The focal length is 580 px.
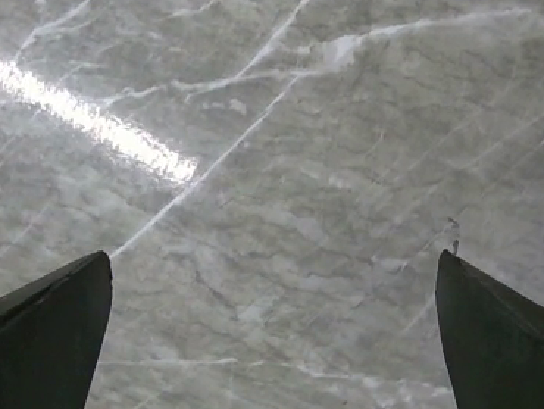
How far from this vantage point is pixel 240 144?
27.8 cm

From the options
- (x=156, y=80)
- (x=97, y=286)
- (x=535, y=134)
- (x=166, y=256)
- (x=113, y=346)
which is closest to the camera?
(x=97, y=286)

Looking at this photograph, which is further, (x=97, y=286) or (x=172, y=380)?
(x=172, y=380)

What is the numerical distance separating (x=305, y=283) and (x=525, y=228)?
0.11 metres

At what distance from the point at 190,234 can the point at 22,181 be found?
0.309 feet

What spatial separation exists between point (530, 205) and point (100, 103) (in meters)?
0.21

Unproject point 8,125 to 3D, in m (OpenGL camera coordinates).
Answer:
(-0.136, 0.041, -0.300)

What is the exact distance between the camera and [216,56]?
0.27 meters

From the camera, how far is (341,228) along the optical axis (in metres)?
0.28

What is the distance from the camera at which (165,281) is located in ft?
1.00

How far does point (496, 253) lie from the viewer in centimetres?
26.8

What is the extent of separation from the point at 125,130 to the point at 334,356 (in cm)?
15.6

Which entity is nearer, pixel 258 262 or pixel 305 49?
pixel 305 49

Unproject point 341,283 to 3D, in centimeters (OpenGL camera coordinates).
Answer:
(3.5, -3.9, -28.7)

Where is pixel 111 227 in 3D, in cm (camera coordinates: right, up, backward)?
(-8.4, -1.2, -30.4)

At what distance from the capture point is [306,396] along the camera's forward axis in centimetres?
30.8

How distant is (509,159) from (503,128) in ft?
0.05

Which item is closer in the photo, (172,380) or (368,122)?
(368,122)

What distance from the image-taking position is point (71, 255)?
313 millimetres

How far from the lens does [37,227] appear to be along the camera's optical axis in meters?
0.31

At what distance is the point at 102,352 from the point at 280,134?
0.526 ft

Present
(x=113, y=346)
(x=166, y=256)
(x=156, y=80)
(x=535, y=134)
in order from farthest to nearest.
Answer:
(x=113, y=346) > (x=166, y=256) > (x=156, y=80) > (x=535, y=134)

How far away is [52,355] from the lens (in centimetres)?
11.7
